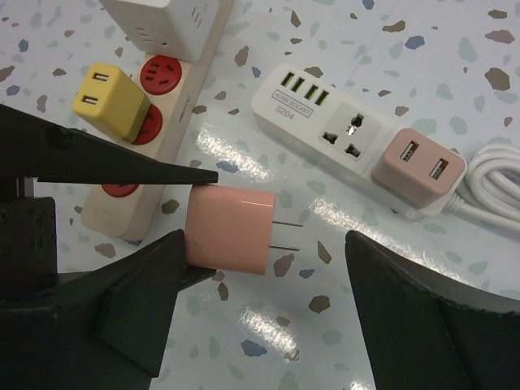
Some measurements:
Prompt: In a photo editor, should I drag the cream power strip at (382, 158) left or right to bring it horizontally closer to the yellow plug?
[A] left
[B] right
Response: A

Prompt: In the camera image, which one lacks the other on its right side: the yellow plug or the cream power strip?
[A] the cream power strip
[B] the yellow plug
Response: A

